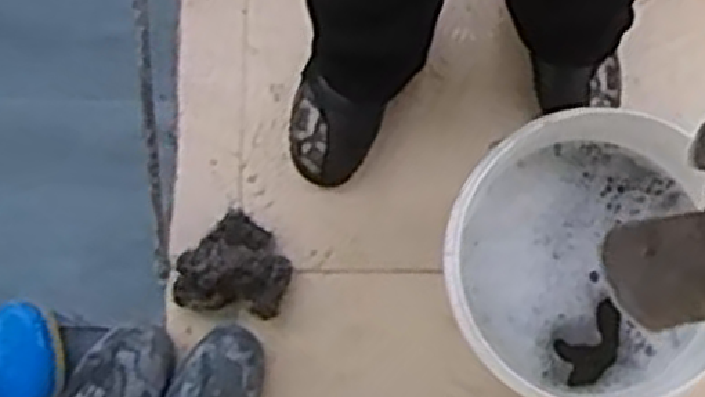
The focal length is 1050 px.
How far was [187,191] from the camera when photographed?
46.57 inches

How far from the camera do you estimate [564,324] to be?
0.994 metres

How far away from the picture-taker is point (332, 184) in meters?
1.175

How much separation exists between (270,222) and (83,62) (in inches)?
11.89

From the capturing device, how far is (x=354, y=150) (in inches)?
45.84

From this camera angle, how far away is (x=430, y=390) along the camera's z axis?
3.825 ft

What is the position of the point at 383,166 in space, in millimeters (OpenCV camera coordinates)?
(35, -36, 1187)

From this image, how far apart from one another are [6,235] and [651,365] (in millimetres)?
719

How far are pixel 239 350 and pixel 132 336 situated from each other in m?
0.114

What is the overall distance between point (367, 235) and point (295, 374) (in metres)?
0.172

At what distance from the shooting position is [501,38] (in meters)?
1.181

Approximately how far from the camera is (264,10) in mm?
1234

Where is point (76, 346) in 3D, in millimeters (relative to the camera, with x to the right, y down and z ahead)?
(-295, 158, 1151)

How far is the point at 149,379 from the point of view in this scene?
1099 mm

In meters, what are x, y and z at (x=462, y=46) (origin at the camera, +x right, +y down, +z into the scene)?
(0.125, -0.173, 1.183)

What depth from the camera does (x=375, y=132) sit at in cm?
116.8

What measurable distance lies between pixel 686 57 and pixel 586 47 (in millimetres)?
174

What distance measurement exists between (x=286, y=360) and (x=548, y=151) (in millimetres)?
388
